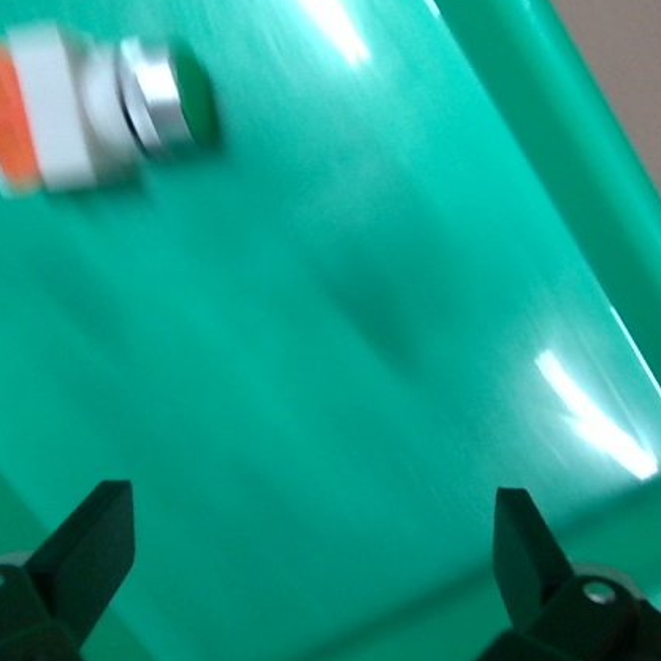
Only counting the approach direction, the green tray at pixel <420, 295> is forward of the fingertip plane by 4 centimeters.
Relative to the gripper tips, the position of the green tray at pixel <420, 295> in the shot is higher.
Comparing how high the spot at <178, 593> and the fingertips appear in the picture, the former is lower.
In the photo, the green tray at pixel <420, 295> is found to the right of the gripper.
